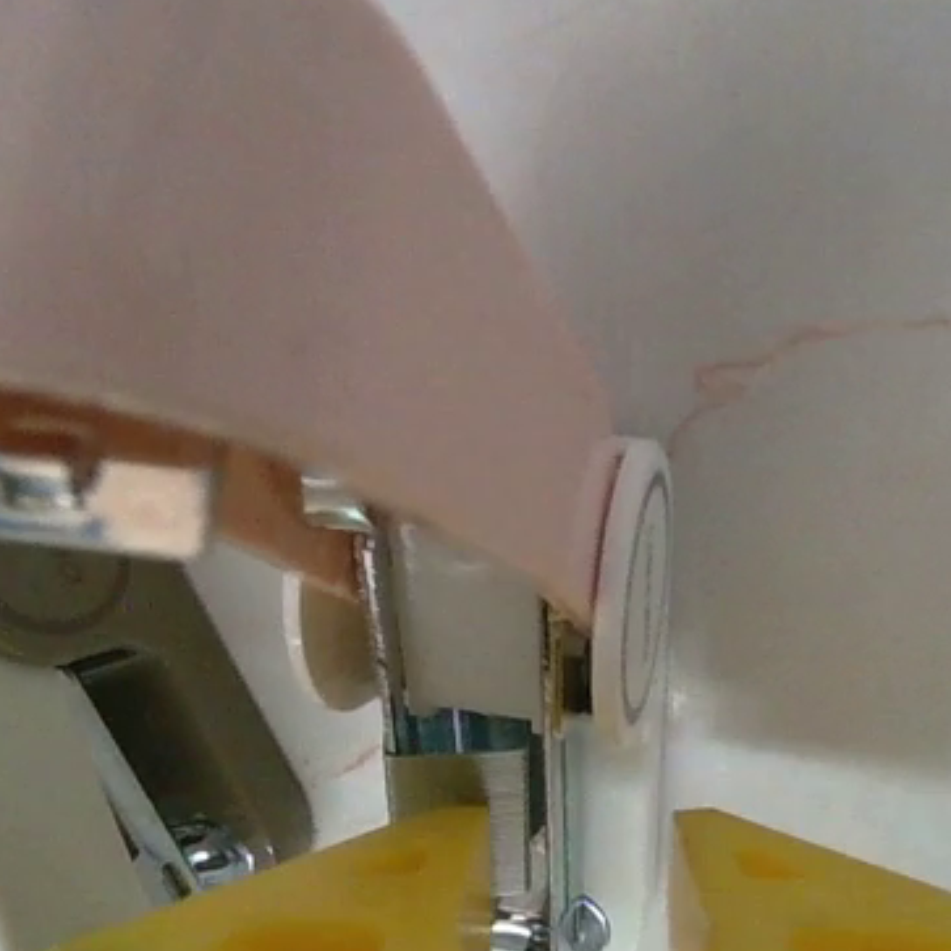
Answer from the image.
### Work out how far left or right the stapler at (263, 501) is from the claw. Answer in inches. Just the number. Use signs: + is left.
0.8

